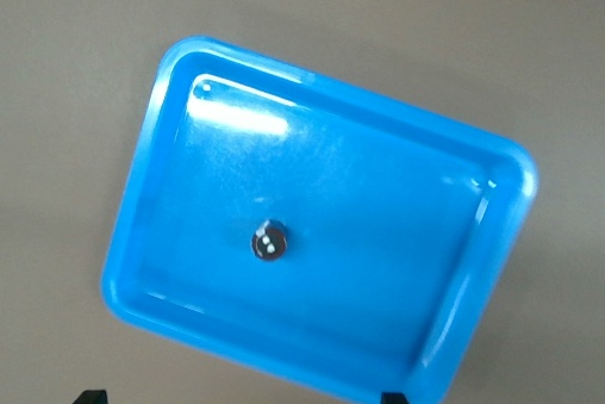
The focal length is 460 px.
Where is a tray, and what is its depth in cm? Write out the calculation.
Pixel: (187, 311)
Endpoints: (131, 168), (490, 291)
Apparent size = √((490 − 131)² + (291 − 168)²) = 379 px
True size ≈ 33.3 cm
Distance from the camera = focal length × true size / apparent size = 460 × 33.3 / 379 = 40.4 cm
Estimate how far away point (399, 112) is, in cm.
37.9
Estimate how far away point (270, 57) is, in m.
0.38
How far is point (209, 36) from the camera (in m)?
0.41
